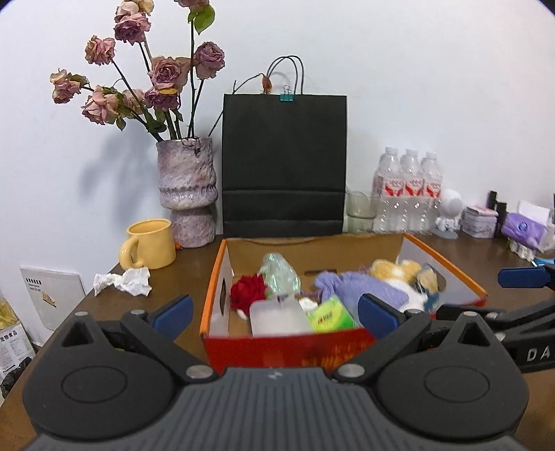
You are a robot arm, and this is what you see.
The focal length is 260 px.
Input: distance camera the spot at (x=83, y=65)
Measure in cm. Roughly is fine. Answer in JSON.
Output: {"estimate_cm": 49}
Input: distance camera the spot at (x=71, y=295)
Measure in cm. Roughly is fine. Answer in JSON.
Output: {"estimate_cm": 74}
Input: distance camera the spot at (x=195, y=338)
Measure in cm. Roughly is fine. Answer in JSON.
Output: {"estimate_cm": 30}
Input: distance camera the spot at (x=314, y=311)
Measure in cm. Roughly is fine. Answer in JSON.
Output: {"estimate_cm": 31}
Input: distance camera the spot at (x=388, y=417)
Measure in cm. Roughly is fine. Answer in JSON.
Output: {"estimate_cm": 4}
Input: distance camera the spot at (x=193, y=233)
Measure in cm. Roughly is fine. Answer in JSON.
Output: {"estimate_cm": 55}
Input: What's the range from the camera to the spot at (x=99, y=232)? Measure in cm. Roughly is fine. Answer in JSON.
Output: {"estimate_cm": 67}
